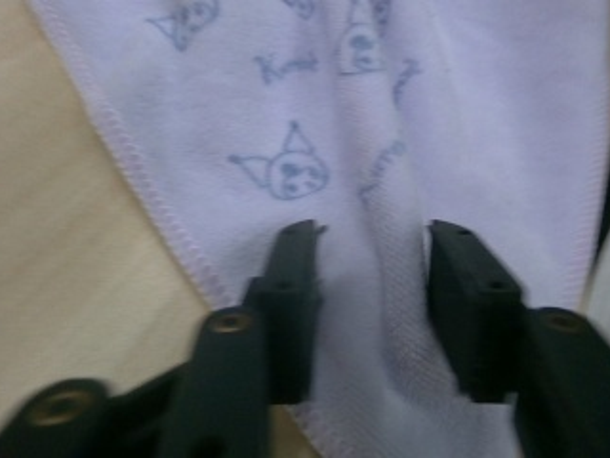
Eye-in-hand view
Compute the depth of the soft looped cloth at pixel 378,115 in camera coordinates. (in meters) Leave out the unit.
0.126
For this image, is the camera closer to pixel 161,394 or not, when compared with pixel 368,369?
Yep
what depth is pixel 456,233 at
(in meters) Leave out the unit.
0.094
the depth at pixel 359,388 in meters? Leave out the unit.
0.094
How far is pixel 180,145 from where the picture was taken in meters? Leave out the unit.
0.110
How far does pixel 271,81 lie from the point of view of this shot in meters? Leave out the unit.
0.132
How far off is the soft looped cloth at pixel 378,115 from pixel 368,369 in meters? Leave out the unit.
0.074
